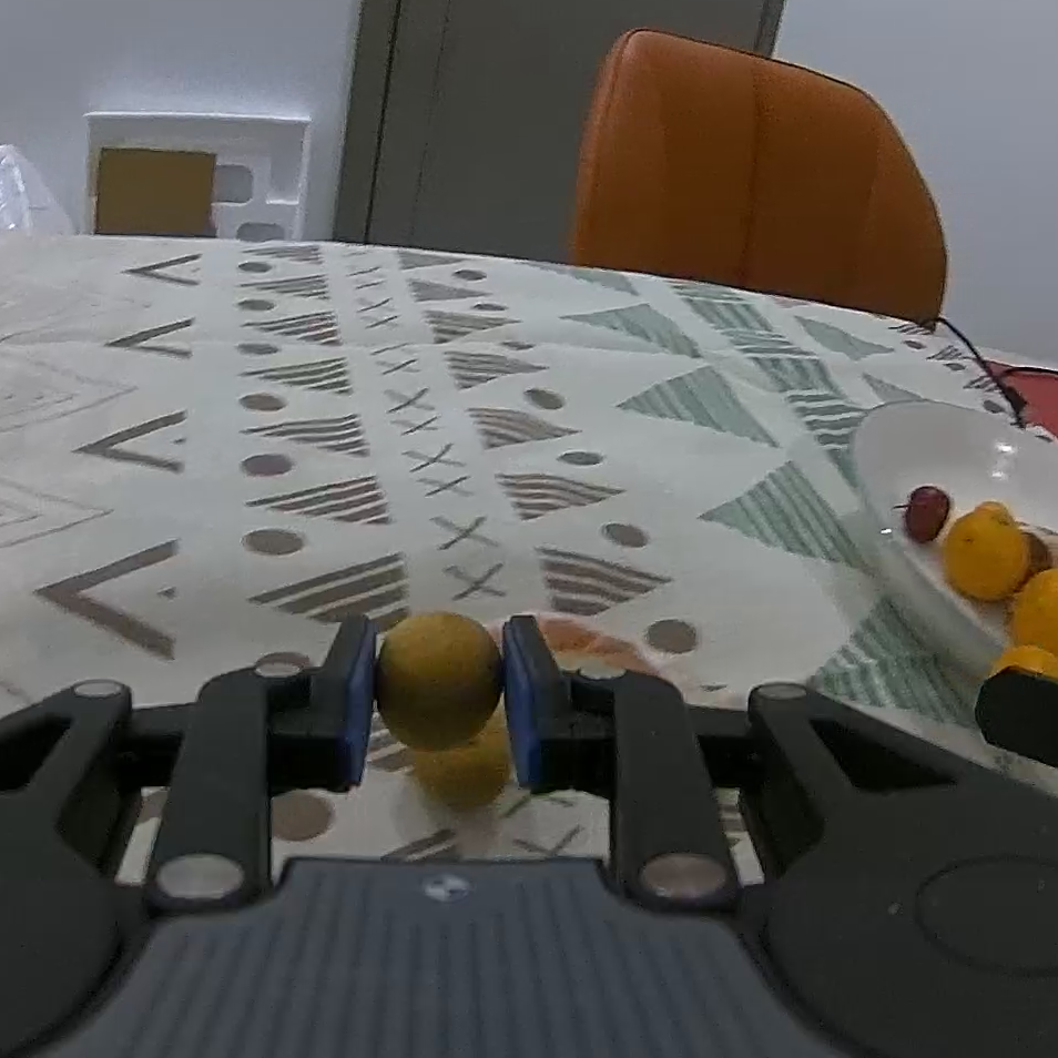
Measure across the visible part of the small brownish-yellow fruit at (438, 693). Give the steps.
Real size ≈ 2.3 cm
Endpoints: (438, 612), (438, 749)
Size in pixels = 749 - 612 = 137 px
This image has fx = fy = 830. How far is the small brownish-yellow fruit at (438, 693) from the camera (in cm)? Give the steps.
Distance from the camera = focal length · real size / size in pixels = 830 · 2.3 / 137 = 13.9 cm
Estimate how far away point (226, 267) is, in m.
0.44
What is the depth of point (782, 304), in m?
0.54
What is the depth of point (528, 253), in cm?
177.2
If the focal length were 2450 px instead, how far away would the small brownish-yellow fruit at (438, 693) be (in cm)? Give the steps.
Distance from the camera = focal length · real size / size in pixels = 2450 · 2.3 / 137 = 41.1 cm
